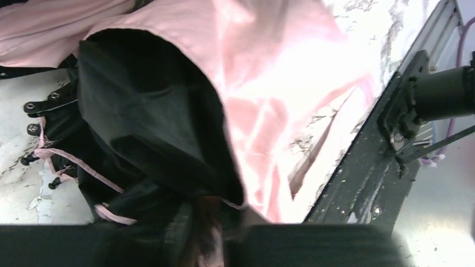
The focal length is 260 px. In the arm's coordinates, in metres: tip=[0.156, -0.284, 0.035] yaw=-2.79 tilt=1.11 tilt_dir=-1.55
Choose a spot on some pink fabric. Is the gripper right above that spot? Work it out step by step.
Pink fabric: pixel (30, 33)
Going straight down, the gripper lands at: (190, 181)
Gap right in the picture ≈ -0.087 m
Gap up in the picture ≈ 0.054 m
Picture right, in the arm's axes = (cos(yaw), sin(yaw)) = (cos(-2.79), sin(-2.79)) = (-0.939, -0.344)
Picture up, in the arm's axes = (-sin(yaw), cos(yaw)) = (0.344, -0.939)
Move = gap right × picture right + gap up × picture up = -0.087 × (-0.939, -0.344) + 0.054 × (0.344, -0.939) = (0.100, -0.021) m
Target = tip + move = (0.156, -0.284) + (0.100, -0.021) = (0.256, -0.305) m
Distance to move = √(0.100² + (-0.021)²) = 0.102 m
Lined up (within 0.02 m)? 0.102 ≥ 0.02, so no
